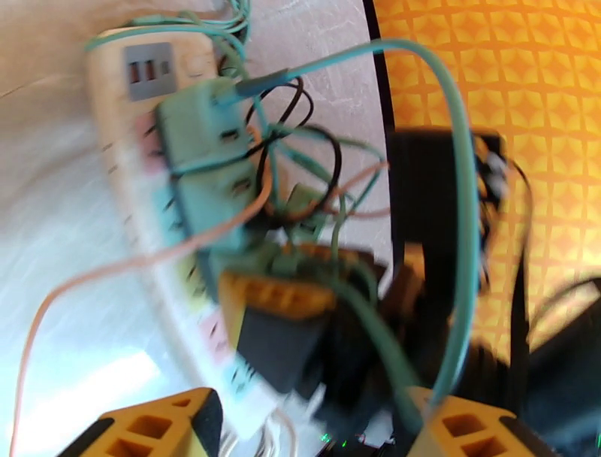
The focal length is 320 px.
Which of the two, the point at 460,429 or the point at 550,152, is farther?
the point at 550,152

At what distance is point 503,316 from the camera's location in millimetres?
503

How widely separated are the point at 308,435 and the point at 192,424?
35.3cm

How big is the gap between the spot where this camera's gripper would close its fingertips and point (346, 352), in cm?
3.5

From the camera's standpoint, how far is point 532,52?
33.0 cm

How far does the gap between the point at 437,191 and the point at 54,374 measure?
214mm

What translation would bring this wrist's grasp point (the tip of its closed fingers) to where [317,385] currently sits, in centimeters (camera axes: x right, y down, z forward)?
(0.5, 1.8, 4.6)

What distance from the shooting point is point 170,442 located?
0.186 ft

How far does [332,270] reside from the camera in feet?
0.524

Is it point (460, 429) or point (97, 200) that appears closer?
point (460, 429)

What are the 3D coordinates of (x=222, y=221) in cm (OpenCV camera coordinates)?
(-3.8, -1.0, 15.0)

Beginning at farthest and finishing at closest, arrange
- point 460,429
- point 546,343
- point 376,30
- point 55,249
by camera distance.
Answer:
1. point 376,30
2. point 55,249
3. point 546,343
4. point 460,429

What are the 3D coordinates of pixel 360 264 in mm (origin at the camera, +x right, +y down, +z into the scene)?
(30, 11, 163)

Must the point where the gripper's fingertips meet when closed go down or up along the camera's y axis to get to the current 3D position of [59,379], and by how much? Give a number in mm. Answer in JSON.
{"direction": "down", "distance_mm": 33}

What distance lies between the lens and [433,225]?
98 millimetres

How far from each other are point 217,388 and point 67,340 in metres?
0.107

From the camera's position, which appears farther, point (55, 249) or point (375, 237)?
point (375, 237)

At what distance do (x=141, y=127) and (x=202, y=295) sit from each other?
0.104m

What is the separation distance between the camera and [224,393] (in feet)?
0.656

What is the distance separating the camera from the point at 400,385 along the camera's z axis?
0.088 meters

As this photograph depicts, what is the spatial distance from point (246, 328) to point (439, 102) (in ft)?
1.658

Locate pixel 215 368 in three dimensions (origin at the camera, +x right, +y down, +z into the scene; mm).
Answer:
(-58, 84, 194)

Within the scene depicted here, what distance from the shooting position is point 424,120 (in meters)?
0.494

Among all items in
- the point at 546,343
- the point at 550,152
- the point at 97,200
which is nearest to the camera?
the point at 546,343

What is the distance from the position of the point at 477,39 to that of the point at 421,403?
22.10 inches

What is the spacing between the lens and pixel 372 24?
1.491ft

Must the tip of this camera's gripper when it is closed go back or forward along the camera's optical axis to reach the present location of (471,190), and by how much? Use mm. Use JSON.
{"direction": "back", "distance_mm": 28}
